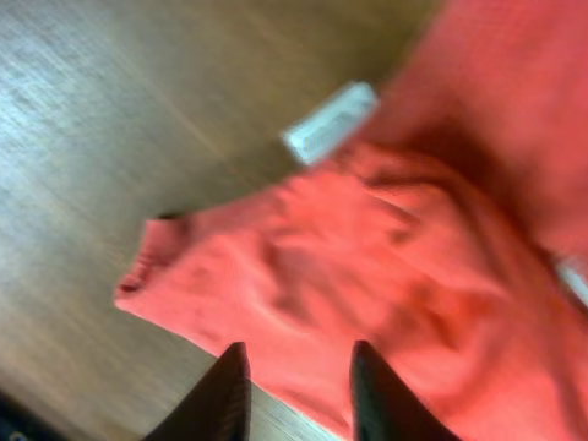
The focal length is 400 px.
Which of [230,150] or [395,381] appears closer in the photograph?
[395,381]

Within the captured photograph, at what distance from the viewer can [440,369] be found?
157 millimetres

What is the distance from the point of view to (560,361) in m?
0.152

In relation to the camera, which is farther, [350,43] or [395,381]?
[350,43]

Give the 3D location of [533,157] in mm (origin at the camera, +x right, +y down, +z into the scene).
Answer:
(84, -22, 137)

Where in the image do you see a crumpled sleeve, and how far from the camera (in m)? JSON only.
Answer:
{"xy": [315, 282], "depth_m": 0.169}

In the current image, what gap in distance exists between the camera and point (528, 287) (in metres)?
0.140

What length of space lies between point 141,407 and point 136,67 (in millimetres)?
181

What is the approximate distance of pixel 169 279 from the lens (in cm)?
17.5

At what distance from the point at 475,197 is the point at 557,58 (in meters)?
0.051

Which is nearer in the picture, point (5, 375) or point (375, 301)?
point (375, 301)

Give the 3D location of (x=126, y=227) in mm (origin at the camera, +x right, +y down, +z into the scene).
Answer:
(-74, 3, 179)

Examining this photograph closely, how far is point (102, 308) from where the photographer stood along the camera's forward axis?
0.658 ft

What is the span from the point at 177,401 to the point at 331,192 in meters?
0.154

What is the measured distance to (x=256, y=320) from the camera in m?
0.176

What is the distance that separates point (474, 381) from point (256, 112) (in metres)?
0.134

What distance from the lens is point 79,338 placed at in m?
0.212

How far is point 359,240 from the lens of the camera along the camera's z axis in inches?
5.87
